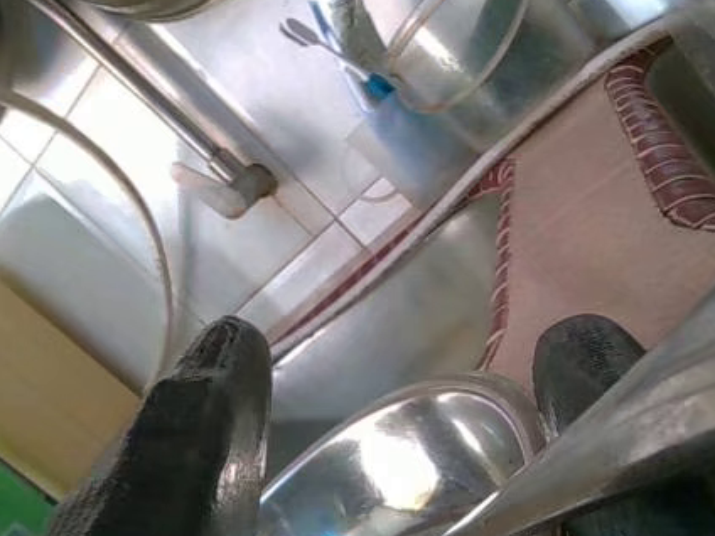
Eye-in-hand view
depth to point (319, 493) (centimeters)	19.1
more distant of point (41, 16) / point (122, 260)	point (122, 260)
depth reading for point (86, 125) (centimeters)	61.6
point (324, 369) z-depth (centimeters)	55.5
